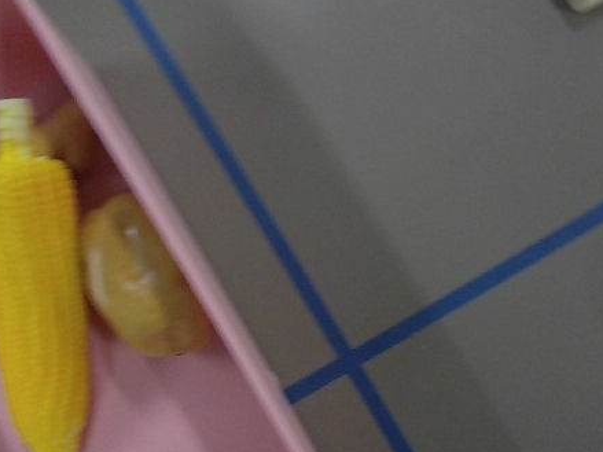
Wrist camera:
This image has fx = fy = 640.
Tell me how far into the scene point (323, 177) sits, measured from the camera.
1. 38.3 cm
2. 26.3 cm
1
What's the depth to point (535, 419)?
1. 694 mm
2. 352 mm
2
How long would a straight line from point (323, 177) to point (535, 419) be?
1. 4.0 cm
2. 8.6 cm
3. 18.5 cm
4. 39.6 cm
3
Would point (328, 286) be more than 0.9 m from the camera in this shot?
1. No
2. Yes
1
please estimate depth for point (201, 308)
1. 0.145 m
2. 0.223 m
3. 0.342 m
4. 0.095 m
3
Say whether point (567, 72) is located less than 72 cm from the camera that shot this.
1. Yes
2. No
1
